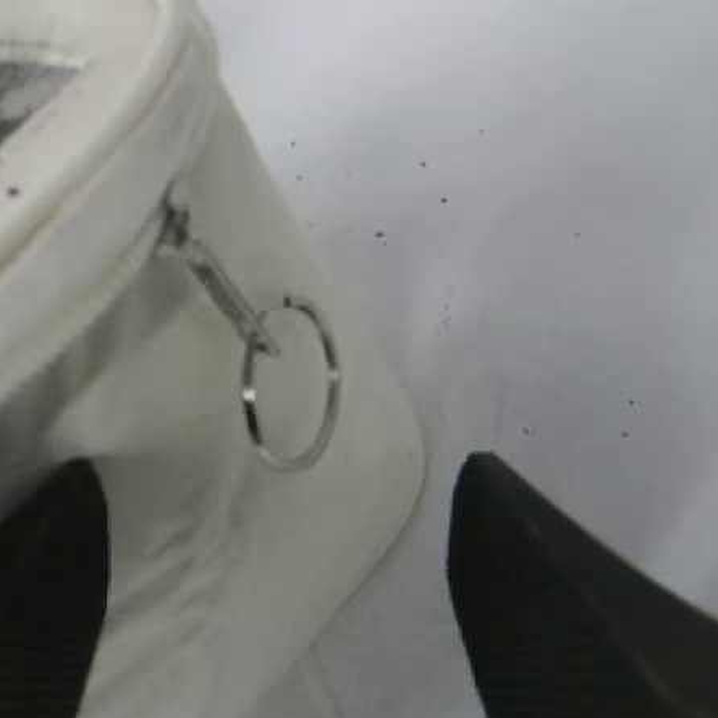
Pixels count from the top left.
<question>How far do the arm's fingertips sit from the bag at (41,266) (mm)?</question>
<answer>54</answer>
